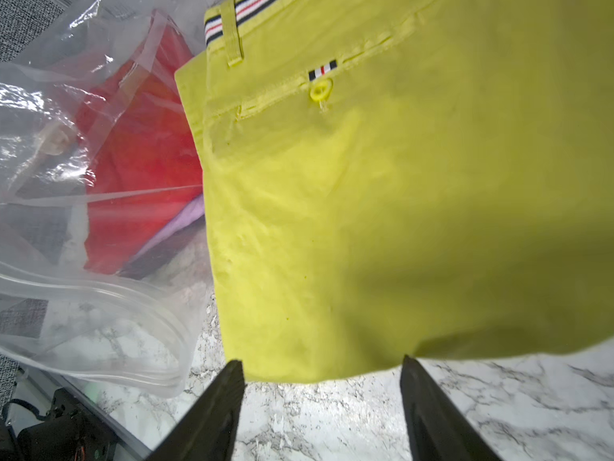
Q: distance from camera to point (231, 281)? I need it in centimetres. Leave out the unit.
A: 18
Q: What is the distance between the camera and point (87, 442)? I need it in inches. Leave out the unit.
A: 17
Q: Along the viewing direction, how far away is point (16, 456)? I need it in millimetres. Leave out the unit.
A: 383
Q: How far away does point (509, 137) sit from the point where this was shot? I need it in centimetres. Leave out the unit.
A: 12
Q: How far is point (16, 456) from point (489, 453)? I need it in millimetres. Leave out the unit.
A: 582
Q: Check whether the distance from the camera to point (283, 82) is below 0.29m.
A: Yes
